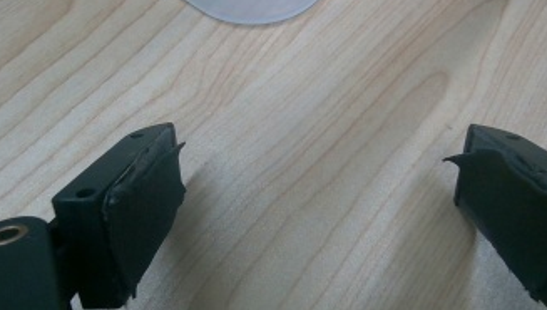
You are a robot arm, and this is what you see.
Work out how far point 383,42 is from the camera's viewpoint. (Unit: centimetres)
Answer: 12.4 cm
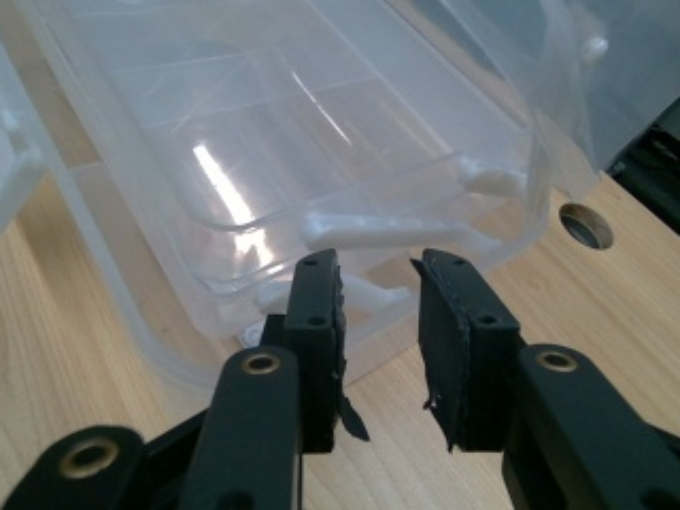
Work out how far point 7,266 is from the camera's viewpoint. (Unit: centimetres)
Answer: 23.5 cm
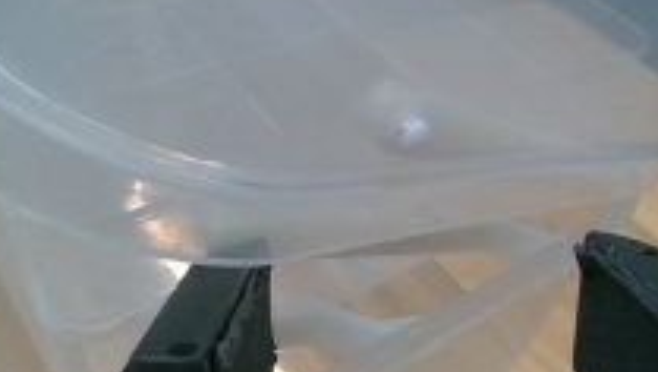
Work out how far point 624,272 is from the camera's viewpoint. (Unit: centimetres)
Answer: 8.5 cm
